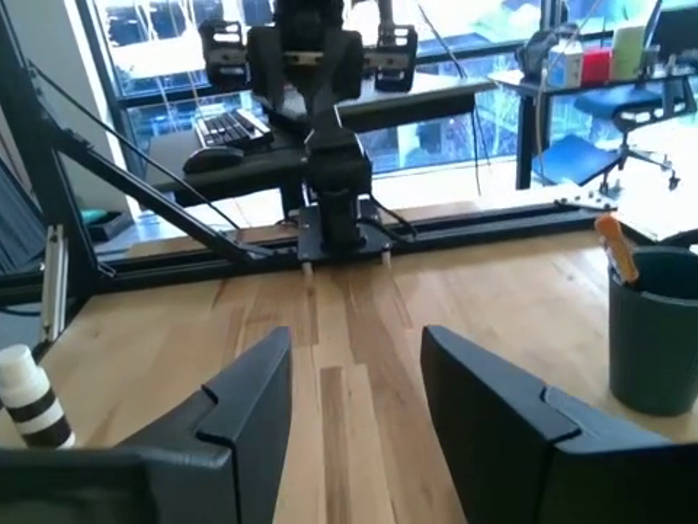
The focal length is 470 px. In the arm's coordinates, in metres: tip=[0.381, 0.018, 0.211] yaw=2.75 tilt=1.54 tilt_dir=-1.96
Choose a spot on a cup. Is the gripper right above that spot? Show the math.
Cup: pixel (669, 328)
Where the gripper would land: below the image
Gap right in the image: about 0.201 m
Gap up in the image: about 0.172 m
Image right, in the arm's axes = (cos(yaw), sin(yaw)) = (cos(2.75), sin(2.75)) = (-0.924, 0.382)
Image up, in the arm's axes = (-sin(yaw), cos(yaw)) = (-0.382, -0.924)
Move = gap right * image right + gap up * image up = 0.201 * (-0.924, 0.382) + 0.172 * (-0.382, -0.924) = (-0.251, -0.082) m
New position = tip + move = (0.381, 0.018) + (-0.251, -0.082) = (0.130, -0.064) m
Distance to move = sqrt((-0.251)^2 + (-0.082)^2) = 0.264 m
Lined up (within 0.02 m)? 0.264 >= 0.02, so no
